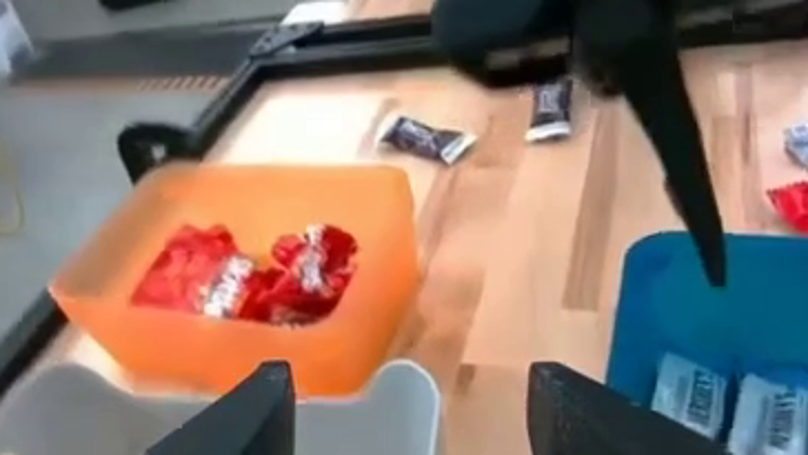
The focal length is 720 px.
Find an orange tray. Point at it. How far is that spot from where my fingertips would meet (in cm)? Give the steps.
Where the fingertips would meet: at (414, 392), depth ≈ 11.0 cm
Orange tray: at (187, 349), depth ≈ 36.6 cm
Ahead = object depth - fingertip depth = 36.6 - 11.0 = 25.6 cm
Right of the fingertips ≈ -9.2 cm
Down from the fingertips ≈ 2.3 cm
Straight-line distance = √(ahead² + right² + down²) = √(25.6² + (-9.2)² + 2.3²) = 27.3 cm
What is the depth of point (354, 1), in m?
0.77
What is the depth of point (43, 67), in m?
3.74
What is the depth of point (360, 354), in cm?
34.8
